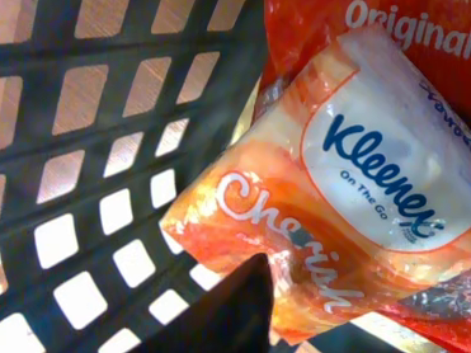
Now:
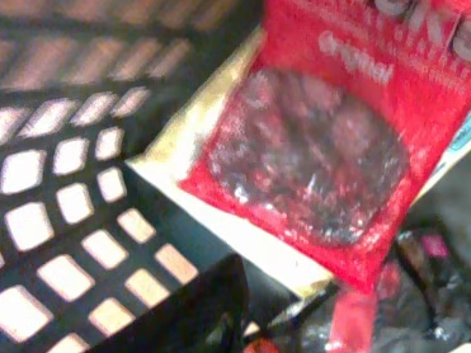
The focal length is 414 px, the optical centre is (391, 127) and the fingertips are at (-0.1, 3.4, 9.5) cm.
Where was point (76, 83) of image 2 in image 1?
[80, 130]
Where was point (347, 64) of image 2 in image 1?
[396, 40]
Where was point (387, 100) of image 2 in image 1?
out of view
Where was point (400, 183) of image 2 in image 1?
out of view
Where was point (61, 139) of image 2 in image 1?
[97, 193]
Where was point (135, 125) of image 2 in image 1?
[191, 161]
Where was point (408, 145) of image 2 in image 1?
out of view
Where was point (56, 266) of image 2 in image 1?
[118, 341]
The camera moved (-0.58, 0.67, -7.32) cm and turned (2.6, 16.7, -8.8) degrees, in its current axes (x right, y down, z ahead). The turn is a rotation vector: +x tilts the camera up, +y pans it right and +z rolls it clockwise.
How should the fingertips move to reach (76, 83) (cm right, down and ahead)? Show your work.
Match in image 1: (80, 130)
Lens distortion: small
With the camera's turn undone = (80, 130) rotated by (-2.6, -16.7, 8.8) degrees = (-166, 78)
Shift in x = -166 - 76 = -242 px
Pixels from centre = -166 - 391 = -557 px
Depth = (focal length × move right - pixels from centre × move ahead) / shift = (414 × (-0.58) - (-557) × (-7.32)) / (-242) = (-240.12 - 4077.24) / (-242) = -4317.36 / (-242) = 17.8 cm
Right of the camera ≈ -13.7 cm
Down from the camera ≈ -2.0 cm
Offset = (right, down, depth) - fingertips = (-13.7, -2.0, 17.8) - (-0.1, 3.4, 9.5) = (-13.6, -5.4, 8.3) cm
Between the fingers? no
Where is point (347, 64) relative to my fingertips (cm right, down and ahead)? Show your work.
Match in image 1: (396, 40)
Lens distortion: small
With the camera's turn undone = (396, 40) rotated by (-2.6, -16.7, 8.8) degrees = (286, 49)
Shift in x = 286 - 347 = -61 px
Pixels from centre = 286 - 391 = -105 px
Depth = (focal length × move right - pixels from centre × move ahead) / shift = (414 × (-0.58) - (-105) × (-7.32)) / (-61) = (-240.12 - 768.6) / (-61) = -1008.72 / (-61) = 16.5 cm
Right of the camera = (x - centre x) × depth / focal length = (347 - 391) × 16.5 / 414 = -1.8 cm
Down from the camera = (y - centre y) × depth / focal length = (64 - 127) × 16.5 / 414 = -2.5 cm
Offset = (right, down, depth) - fingertips = (-1.8, -2.5, 16.5) - (-0.1, 3.4, 9.5) = (-1.7, -5.9, 7.0) cm
Between the fingers? no
